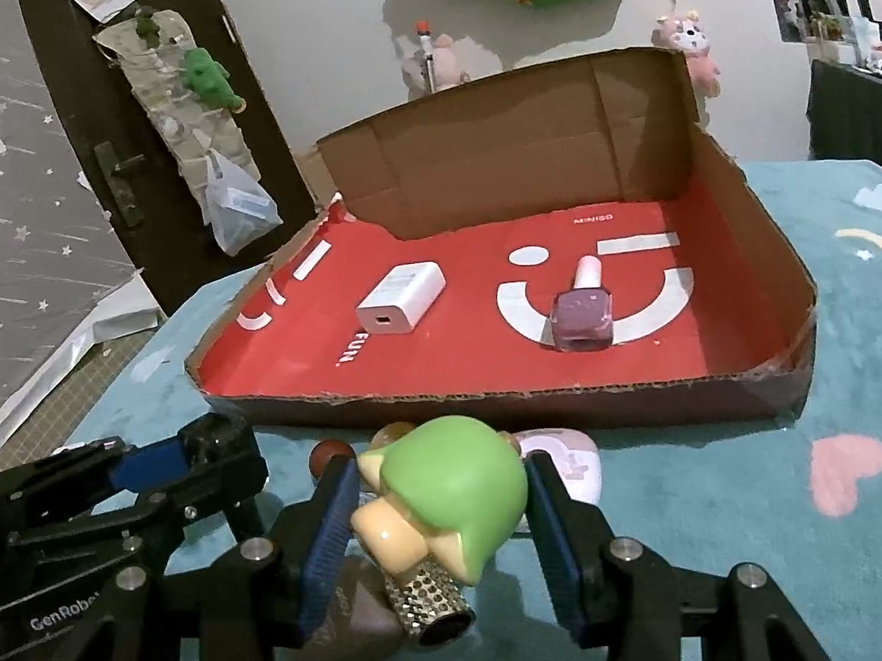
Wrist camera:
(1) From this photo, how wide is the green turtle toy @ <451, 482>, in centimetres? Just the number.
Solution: 3.7
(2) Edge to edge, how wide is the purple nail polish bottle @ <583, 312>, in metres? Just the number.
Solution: 0.033
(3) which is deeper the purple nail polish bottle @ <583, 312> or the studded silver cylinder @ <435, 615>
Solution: purple nail polish bottle
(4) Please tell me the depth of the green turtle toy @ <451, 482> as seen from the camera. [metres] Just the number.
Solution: 0.097
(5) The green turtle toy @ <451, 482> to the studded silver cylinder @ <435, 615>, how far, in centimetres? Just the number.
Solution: 7.1
